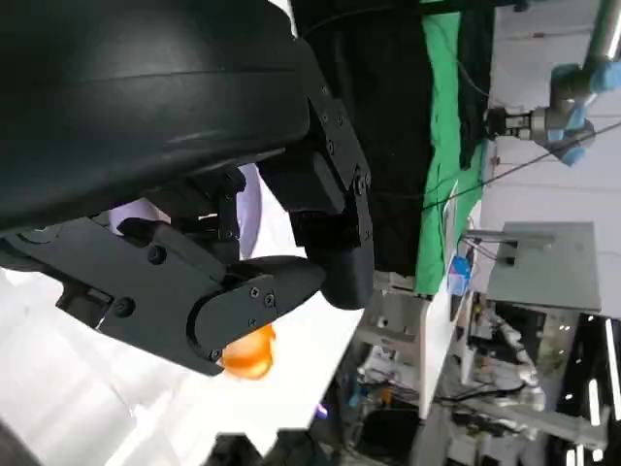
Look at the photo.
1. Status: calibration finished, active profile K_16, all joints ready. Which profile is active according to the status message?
K_16
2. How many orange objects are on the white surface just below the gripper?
There is one orange object there.
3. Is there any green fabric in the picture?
Yes, there is.
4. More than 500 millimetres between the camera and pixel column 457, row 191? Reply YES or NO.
YES.
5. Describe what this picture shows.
A black robot gripper is held over a white surface with an orange object on it, with green and black cloth, another robot arm and lab equipment in the background.
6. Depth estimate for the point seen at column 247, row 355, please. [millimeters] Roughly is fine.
454
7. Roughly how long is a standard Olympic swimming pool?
An Olympic swimming pool is 50 metres long.
